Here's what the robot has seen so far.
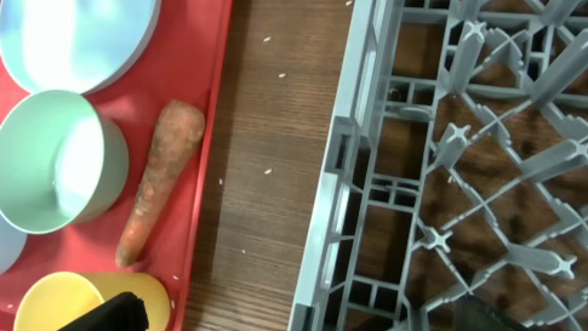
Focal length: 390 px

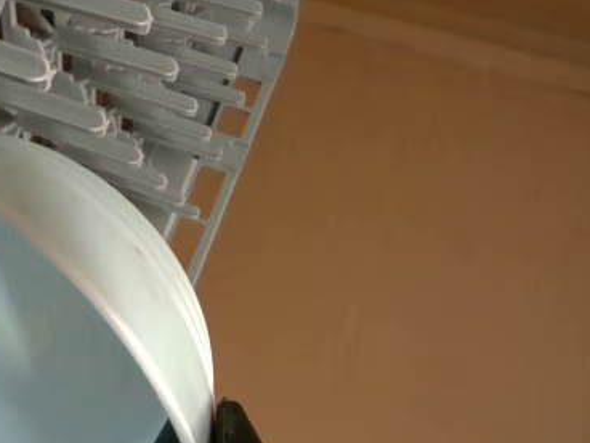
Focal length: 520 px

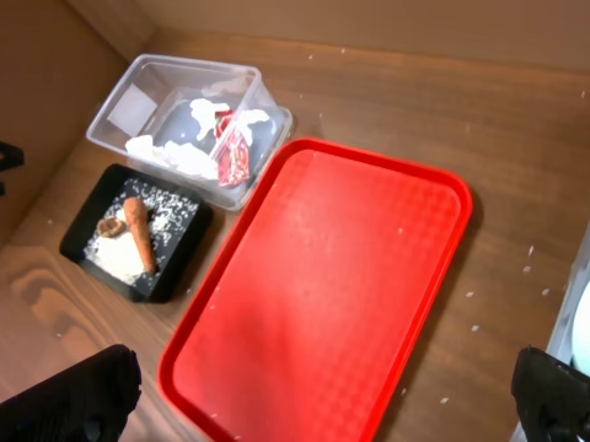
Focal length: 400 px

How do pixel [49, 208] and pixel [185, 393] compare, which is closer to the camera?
Pixel [185, 393]
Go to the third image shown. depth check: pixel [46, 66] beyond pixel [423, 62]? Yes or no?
Yes
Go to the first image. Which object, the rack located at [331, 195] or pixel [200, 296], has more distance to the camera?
Pixel [200, 296]
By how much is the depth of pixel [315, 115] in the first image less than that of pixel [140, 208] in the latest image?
37.7 cm
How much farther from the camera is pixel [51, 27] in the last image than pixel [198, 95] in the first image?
46.4 cm
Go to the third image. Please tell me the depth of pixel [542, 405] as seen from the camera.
Approximately 7.9 cm
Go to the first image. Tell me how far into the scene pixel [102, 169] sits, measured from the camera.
Approximately 31.1 cm
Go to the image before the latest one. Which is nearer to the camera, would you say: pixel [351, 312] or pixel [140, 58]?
Pixel [140, 58]
